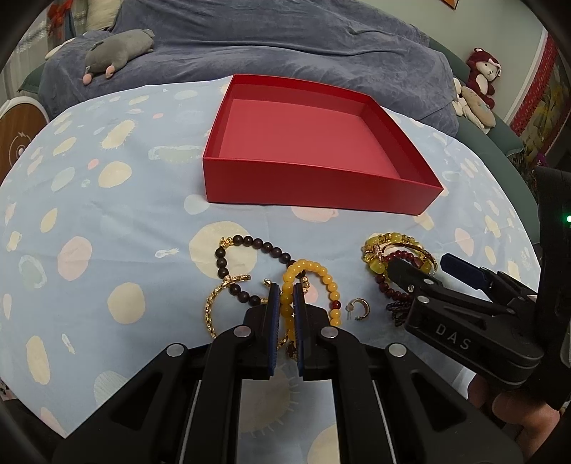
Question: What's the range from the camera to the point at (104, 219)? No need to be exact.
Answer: 15 cm

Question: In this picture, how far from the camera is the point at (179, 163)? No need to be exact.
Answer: 21 cm

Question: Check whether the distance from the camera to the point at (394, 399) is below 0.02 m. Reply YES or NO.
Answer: NO

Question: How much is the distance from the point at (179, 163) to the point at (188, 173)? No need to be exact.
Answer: 2 cm

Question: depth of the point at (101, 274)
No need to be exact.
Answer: 13 cm

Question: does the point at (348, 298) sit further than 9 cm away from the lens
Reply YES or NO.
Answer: YES

